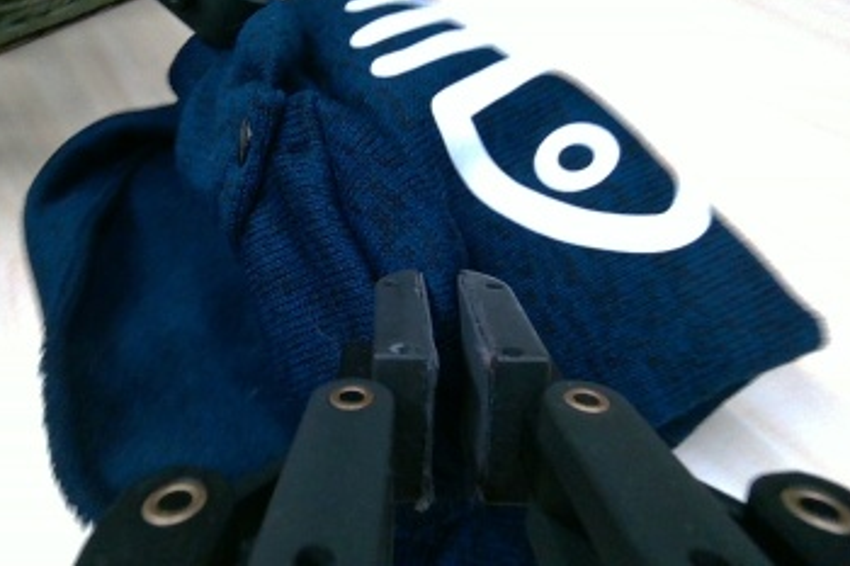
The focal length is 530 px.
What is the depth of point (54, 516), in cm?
14.6
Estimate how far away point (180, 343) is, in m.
0.153
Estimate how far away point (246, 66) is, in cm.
12.9
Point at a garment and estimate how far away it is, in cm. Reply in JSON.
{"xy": [363, 149], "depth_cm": 11.5}
